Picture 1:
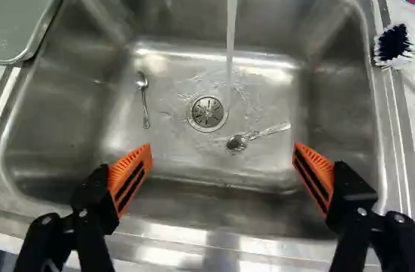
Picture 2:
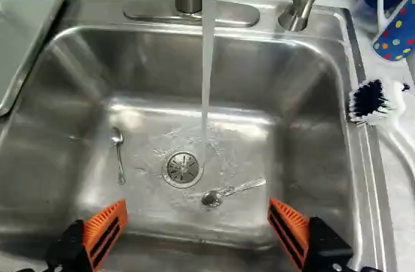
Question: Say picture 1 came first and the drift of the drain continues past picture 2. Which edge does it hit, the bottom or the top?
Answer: The bottom.

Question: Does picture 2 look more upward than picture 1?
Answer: Yes.

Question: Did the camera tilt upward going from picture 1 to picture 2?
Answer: Yes.

